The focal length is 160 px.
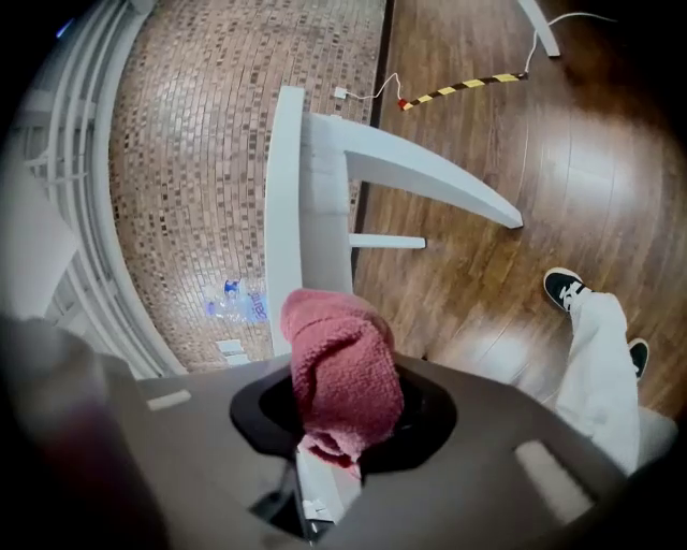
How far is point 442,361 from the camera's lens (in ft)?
2.559

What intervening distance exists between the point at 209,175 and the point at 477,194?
1.539m

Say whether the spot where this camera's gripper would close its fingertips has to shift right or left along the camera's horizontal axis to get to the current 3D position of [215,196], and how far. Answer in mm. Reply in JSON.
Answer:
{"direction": "left", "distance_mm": 1006}

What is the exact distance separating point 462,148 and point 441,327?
36.54 inches

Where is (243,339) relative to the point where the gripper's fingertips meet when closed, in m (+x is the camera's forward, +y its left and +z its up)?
(1.529, 1.226, -0.759)

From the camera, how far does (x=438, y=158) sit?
20.8 centimetres

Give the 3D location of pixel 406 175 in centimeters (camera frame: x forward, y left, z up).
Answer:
(20.3, -8.3, 13.5)

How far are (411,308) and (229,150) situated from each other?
5.642 ft

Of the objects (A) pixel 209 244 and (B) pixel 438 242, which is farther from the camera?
(A) pixel 209 244

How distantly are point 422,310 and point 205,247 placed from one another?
1.724 m

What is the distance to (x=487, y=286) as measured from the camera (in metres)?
0.566

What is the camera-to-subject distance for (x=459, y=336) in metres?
0.691

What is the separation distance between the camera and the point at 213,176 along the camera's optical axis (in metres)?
0.902

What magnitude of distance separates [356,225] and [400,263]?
2.107 feet

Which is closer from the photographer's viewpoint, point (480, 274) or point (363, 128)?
point (363, 128)

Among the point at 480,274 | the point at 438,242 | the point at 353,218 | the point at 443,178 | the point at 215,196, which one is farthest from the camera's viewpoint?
the point at 353,218

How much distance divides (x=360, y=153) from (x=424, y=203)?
0.859 m

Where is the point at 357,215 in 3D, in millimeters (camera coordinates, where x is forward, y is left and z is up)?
(1477, -96, 525)

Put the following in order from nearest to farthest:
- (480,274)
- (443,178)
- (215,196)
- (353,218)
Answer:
(443,178)
(480,274)
(215,196)
(353,218)

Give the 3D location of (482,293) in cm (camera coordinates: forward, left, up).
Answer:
(59.0, -59.2, -10.0)

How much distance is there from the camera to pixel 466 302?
2.179ft

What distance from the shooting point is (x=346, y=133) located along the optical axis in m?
0.154

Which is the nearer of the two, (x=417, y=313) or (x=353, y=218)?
(x=417, y=313)

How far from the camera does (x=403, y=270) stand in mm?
1079

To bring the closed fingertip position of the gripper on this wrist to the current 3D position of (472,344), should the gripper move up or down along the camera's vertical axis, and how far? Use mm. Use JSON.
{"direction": "down", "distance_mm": 295}

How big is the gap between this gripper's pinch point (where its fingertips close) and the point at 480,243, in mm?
774

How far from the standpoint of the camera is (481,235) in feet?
1.892
